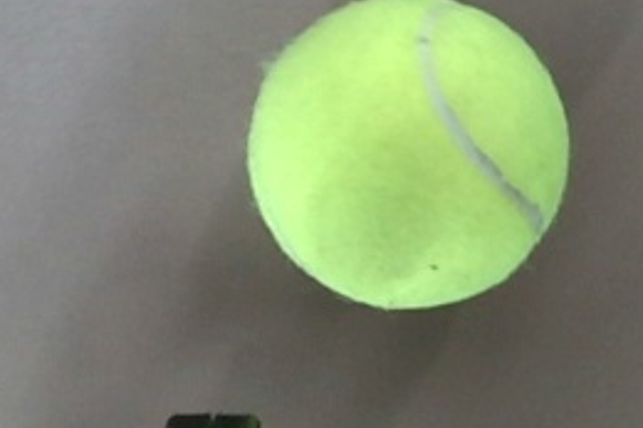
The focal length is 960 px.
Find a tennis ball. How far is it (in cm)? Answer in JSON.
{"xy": [406, 147], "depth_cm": 17.2}
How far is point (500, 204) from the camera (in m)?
0.17
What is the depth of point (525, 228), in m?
0.18
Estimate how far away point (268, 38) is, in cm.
21.7
